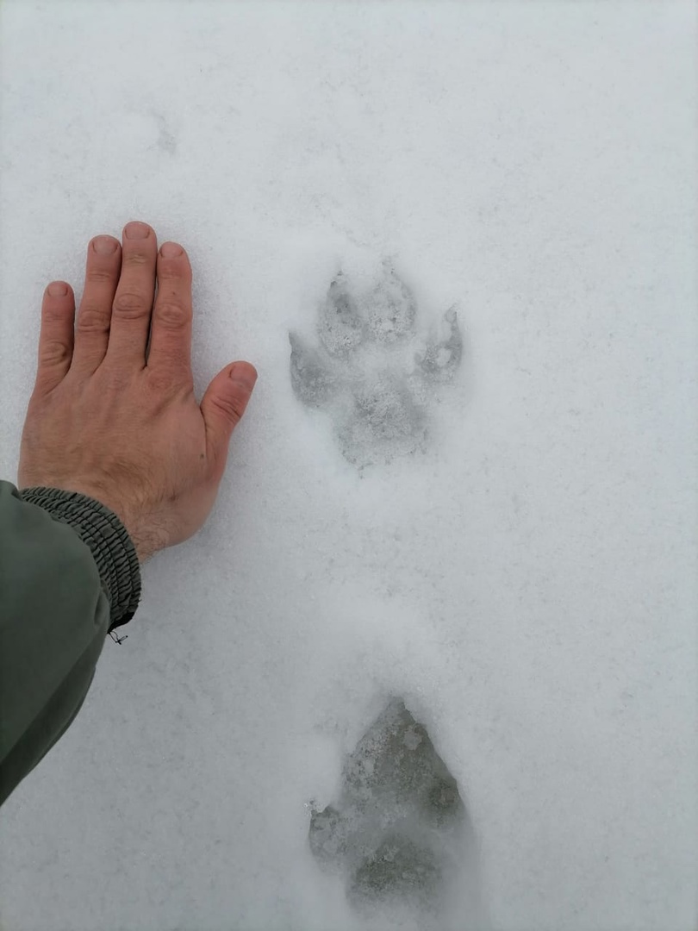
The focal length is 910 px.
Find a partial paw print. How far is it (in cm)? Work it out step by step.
Position in the image: (395, 819)
Opposite edges: (395, 903), (396, 698)
Size in the image = √((396 − 395)² + (903 − 698)²) = 205 px
Real size ≈ 12.9 cm
Distance from the camera = focal length × real size ÷ size in the image = 910 × 12.9 ÷ 205 = 57.3 cm
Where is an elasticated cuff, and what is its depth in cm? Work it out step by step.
Position in the image: (100, 544)
Opposite edges: (57, 488), (137, 607)
Size in the image = √((137 − 57)² + (607 − 488)²) = 143 px
Real size ≈ 7.9 cm
Distance from the camera = focal length × real size ÷ size in the image = 910 × 7.9 ÷ 143 = 50.3 cm
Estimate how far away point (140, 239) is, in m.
0.570
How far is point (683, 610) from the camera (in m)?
0.576
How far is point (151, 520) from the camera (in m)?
0.551
